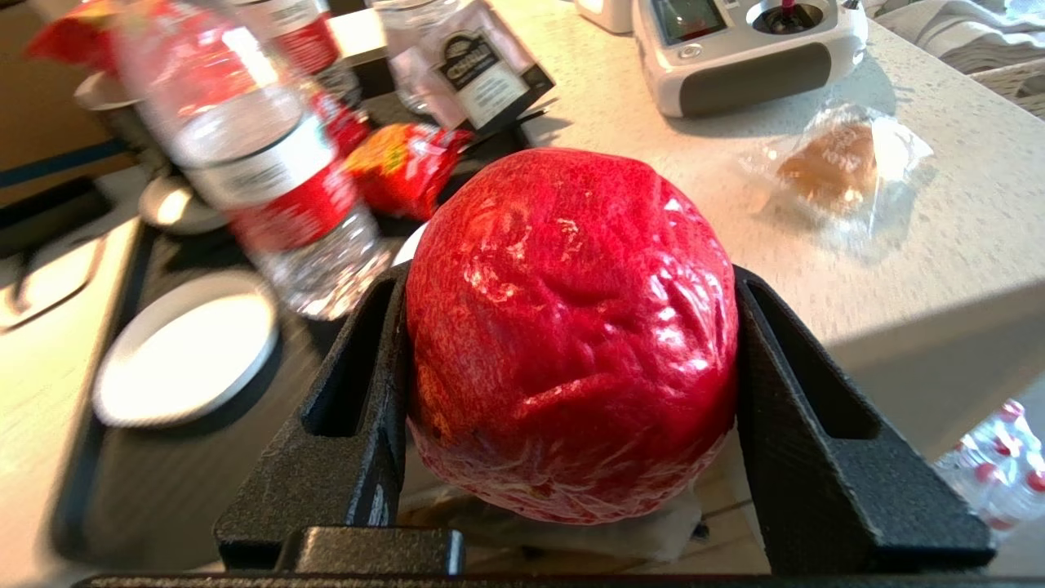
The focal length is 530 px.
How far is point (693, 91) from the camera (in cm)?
38.4
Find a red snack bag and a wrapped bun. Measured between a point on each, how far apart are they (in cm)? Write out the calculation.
Red snack bag: pixel (400, 167), depth ≈ 35.6 cm
Wrapped bun: pixel (833, 167), depth ≈ 32.4 cm
Gap in the image plane ≈ 27.4 cm
Depth gap = 35.6 - 32.4 = 3.2 cm
Straight-line distance = √(gap in the image plane² + depth gap²) = √(27.4² + 3.2²) = 27.6 cm
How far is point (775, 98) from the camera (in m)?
0.388
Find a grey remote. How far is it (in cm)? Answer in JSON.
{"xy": [735, 50], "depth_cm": 37.4}
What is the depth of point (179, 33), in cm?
21.6
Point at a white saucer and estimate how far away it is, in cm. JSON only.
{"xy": [183, 347], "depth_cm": 34.4}
